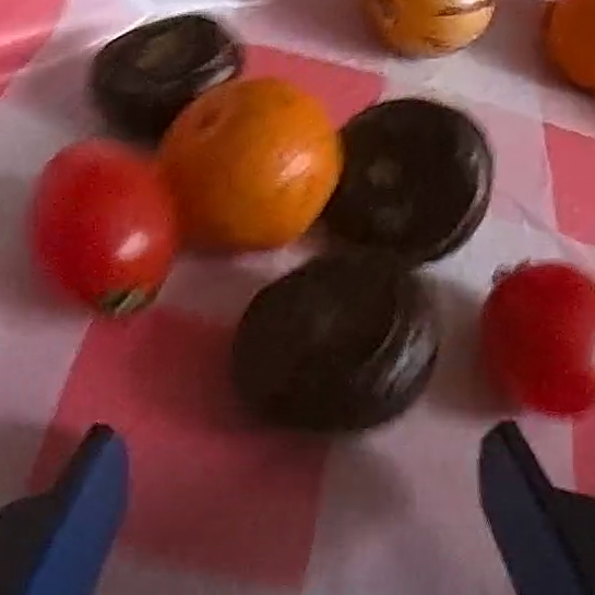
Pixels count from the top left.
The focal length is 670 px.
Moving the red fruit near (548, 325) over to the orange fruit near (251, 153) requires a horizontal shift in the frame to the left.
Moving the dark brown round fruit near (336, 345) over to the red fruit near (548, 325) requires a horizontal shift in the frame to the right.
